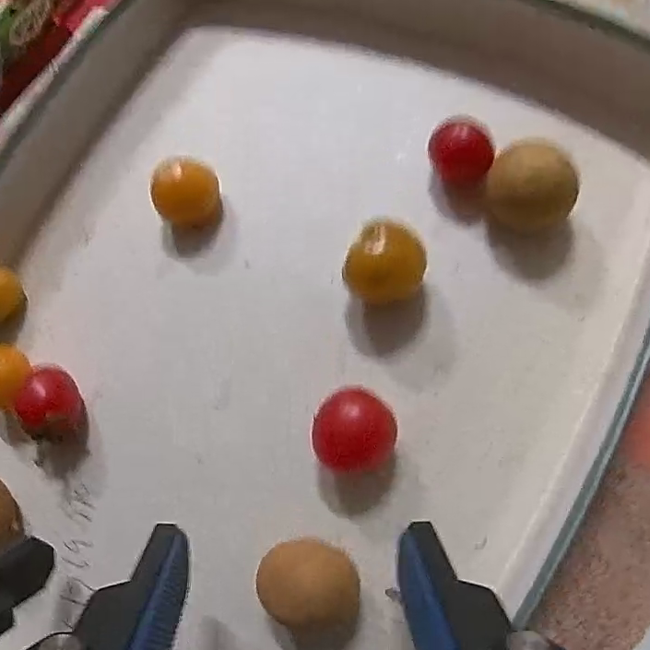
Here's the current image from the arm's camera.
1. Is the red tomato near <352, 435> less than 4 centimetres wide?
yes
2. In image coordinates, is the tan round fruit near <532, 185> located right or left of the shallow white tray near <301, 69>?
right
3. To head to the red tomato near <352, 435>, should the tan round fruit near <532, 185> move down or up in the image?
down
